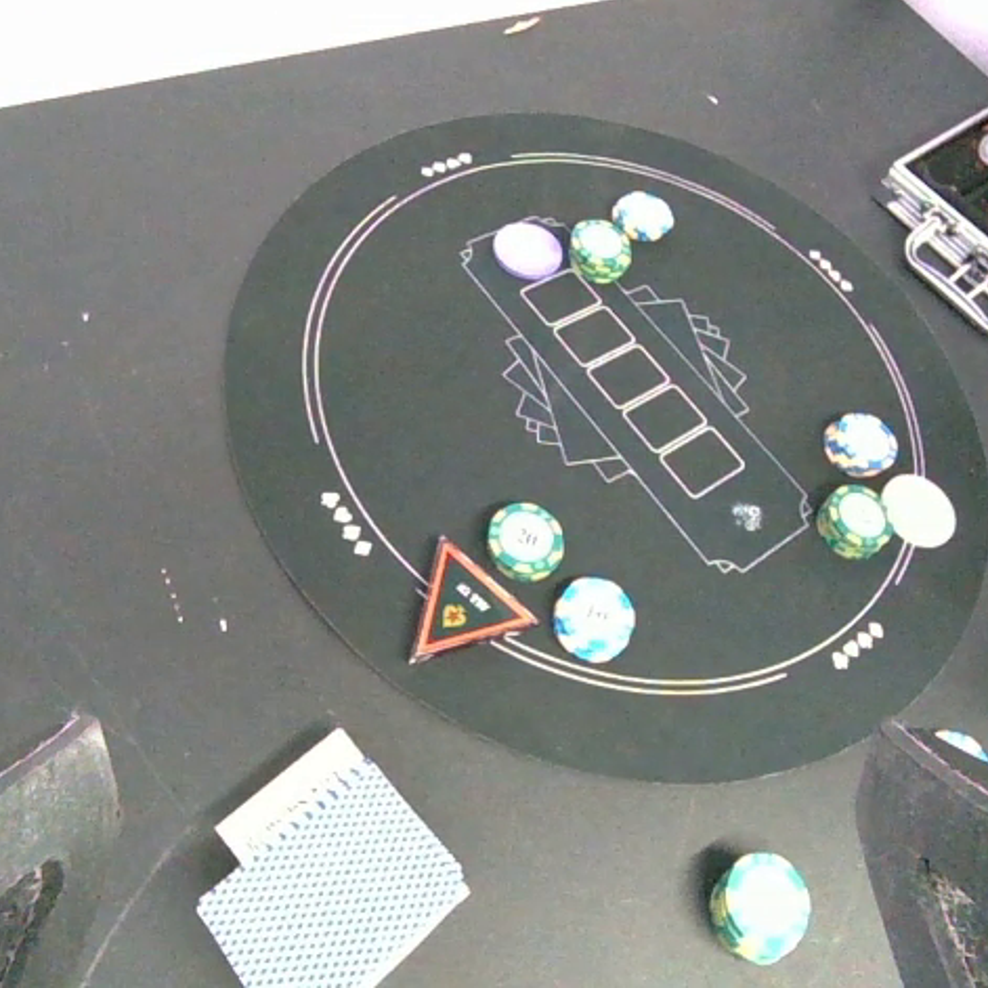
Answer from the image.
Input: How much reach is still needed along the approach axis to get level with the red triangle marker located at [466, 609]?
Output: 27.5 centimetres
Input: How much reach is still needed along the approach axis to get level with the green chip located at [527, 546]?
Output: 30.5 centimetres
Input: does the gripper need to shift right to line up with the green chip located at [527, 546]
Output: yes
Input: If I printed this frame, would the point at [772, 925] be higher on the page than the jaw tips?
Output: no
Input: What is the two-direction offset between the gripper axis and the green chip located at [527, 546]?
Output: right by 2.0 centimetres; down by 14.1 centimetres
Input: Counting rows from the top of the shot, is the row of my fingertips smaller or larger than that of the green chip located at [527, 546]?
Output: larger
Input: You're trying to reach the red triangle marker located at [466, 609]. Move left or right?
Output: left
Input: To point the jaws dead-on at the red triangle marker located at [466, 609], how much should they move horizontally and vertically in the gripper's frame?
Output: left by 1.1 centimetres; down by 16.1 centimetres
